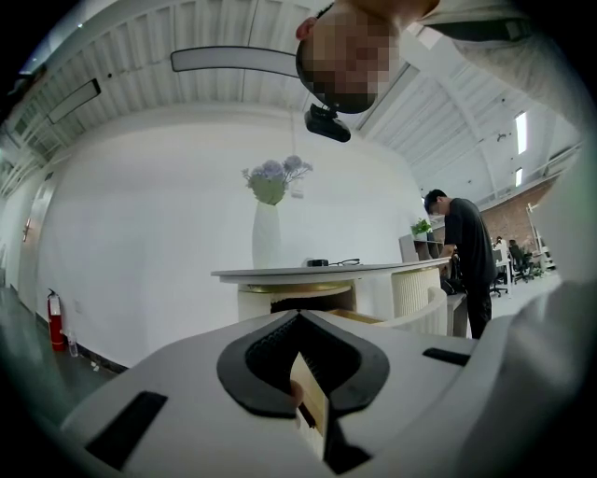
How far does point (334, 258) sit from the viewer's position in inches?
37.31

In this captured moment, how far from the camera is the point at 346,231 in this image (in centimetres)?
103.9

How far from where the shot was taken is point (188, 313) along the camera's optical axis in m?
0.60

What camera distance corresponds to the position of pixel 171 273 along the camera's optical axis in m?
0.62

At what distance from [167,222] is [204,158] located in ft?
1.80

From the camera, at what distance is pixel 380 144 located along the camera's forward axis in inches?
67.67

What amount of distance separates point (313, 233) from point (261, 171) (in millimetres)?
648

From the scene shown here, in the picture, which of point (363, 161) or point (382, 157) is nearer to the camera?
point (363, 161)

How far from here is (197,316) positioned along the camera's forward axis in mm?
613

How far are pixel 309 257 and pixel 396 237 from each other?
96.8 centimetres

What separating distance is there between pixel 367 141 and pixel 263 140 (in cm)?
145.0

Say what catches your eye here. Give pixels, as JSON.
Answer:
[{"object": "person", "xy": [466, 251]}]

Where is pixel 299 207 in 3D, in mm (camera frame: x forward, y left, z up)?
(974, -10, 228)

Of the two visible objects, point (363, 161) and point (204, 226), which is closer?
point (204, 226)

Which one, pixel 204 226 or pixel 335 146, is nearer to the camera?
pixel 204 226

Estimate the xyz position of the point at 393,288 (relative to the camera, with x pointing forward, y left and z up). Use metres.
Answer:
(0.732, -0.571, -0.290)

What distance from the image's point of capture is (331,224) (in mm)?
1016

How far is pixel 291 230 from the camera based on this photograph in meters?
0.91
